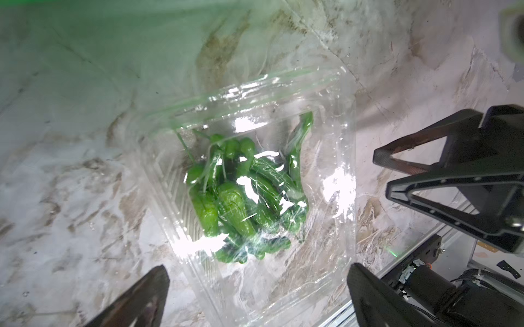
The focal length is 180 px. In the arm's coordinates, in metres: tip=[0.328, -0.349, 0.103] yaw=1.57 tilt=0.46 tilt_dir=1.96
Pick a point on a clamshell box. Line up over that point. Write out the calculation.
Clamshell box: pixel (335, 127)
Spot straight below the gripper: (229, 216)
Error right in the picture: about 0.127 m
Error up in the picture: about 0.057 m
Picture right, in the arm's axes = (cos(yaw), sin(yaw)) = (cos(1.57), sin(1.57)) = (0.001, 1.000)
Picture up, in the arm's axes = (-sin(yaw), cos(yaw)) = (-1.000, 0.001)
Move = error right * picture right + error up * picture up = 0.127 * (0.001, 1.000) + 0.057 * (-1.000, 0.001) = (-0.057, 0.127) m
New position = tip + move = (0.328, -0.349) + (-0.057, 0.127) = (0.271, -0.222) m
Distance to move = sqrt((-0.057)^2 + 0.127^2) = 0.139 m
Lined up before the move (within 0.02 m)? 0.139 >= 0.02, so no
